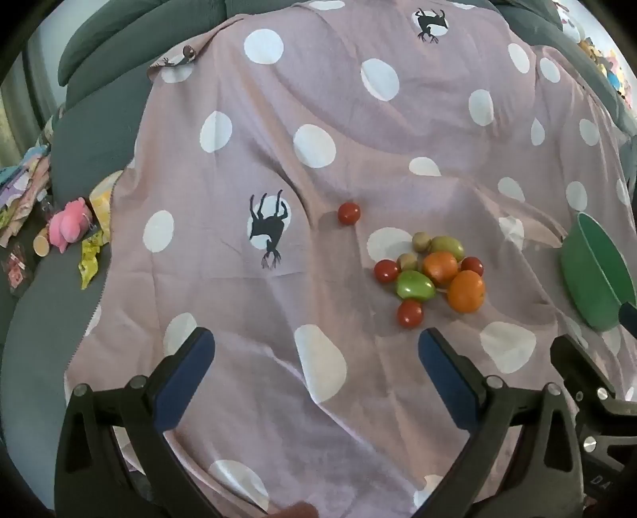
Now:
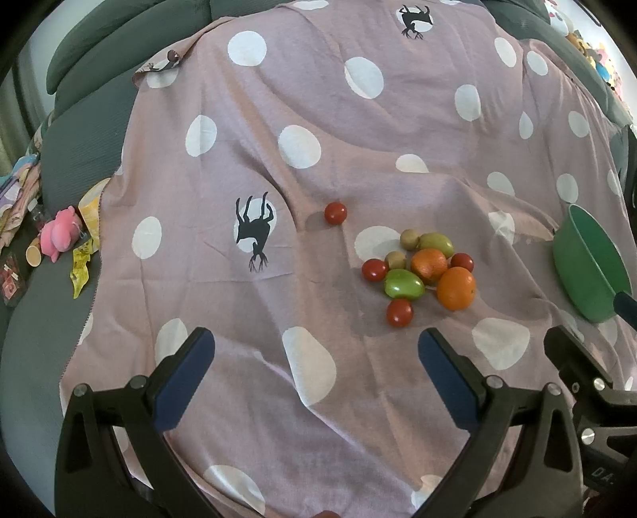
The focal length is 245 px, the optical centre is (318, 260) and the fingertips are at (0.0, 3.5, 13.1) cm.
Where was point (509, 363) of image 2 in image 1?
[515, 367]
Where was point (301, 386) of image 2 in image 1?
[311, 384]
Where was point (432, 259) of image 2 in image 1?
[443, 261]
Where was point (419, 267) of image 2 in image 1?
[430, 269]
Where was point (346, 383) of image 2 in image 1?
[355, 382]
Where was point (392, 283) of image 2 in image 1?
[404, 284]
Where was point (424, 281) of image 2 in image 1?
[435, 283]
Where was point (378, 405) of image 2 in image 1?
[387, 404]
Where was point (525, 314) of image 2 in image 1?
[531, 319]
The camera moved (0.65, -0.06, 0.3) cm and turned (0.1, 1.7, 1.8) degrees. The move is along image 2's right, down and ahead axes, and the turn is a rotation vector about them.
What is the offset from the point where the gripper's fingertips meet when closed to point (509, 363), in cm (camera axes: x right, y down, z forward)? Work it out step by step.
Match in image 1: (515, 367)
Lens distortion: too large to triangulate
Estimated depth ≈ 16.7 cm
Right of the camera ≈ 18.5 cm
Down from the camera ≈ 9.9 cm
From the fingertips = (right, down, depth) - fingertips = (18.5, 9.9, 16.7) - (0.0, 3.5, 13.1) = (18.5, 6.4, 3.6) cm
Between the fingers? no
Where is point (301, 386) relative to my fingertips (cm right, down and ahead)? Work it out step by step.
Match in image 1: (311, 384)
Lens distortion: too large to triangulate
Estimated depth ≈ 17.9 cm
Right of the camera ≈ -1.4 cm
Down from the camera ≈ 10.2 cm
From the fingertips = (right, down, depth) - fingertips = (-1.4, 10.2, 17.9) - (0.0, 3.5, 13.1) = (-1.4, 6.7, 4.8) cm
Between the fingers? no
